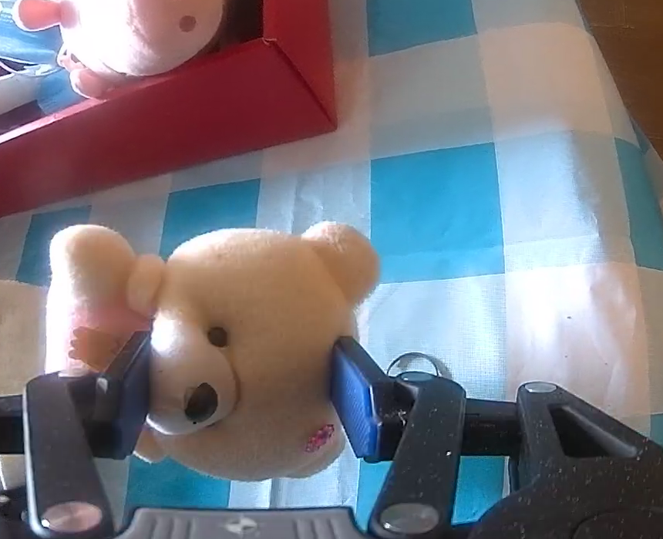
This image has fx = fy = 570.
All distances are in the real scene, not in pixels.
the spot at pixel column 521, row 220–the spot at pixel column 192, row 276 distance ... 13.8 centimetres
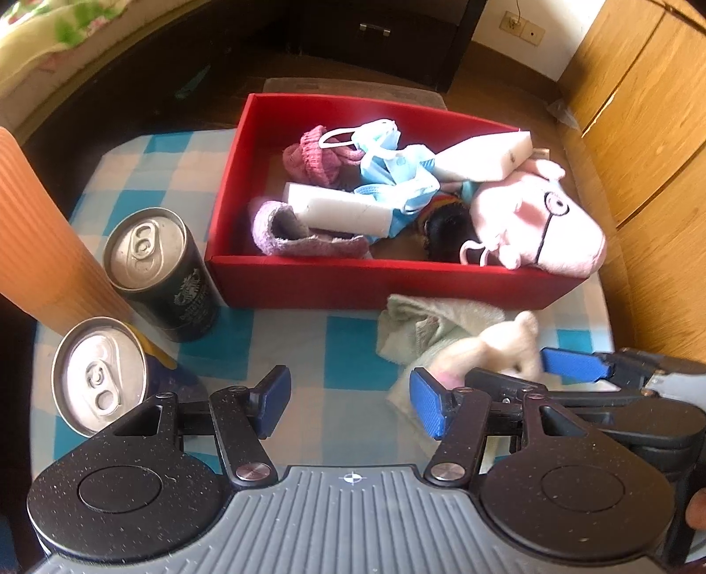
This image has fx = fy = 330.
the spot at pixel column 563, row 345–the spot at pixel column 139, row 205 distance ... 43.1 centimetres
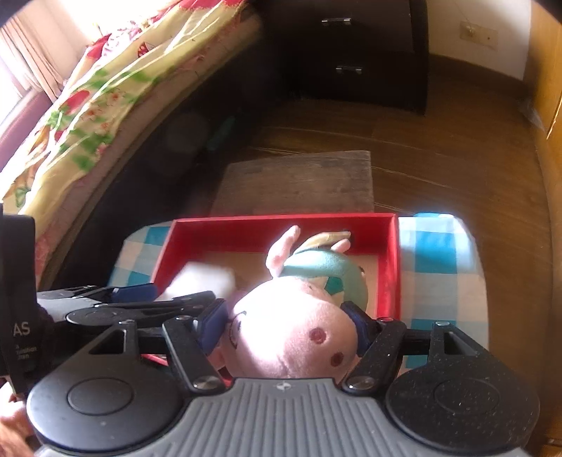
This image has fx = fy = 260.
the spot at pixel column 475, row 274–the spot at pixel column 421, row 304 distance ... 8.2 centimetres
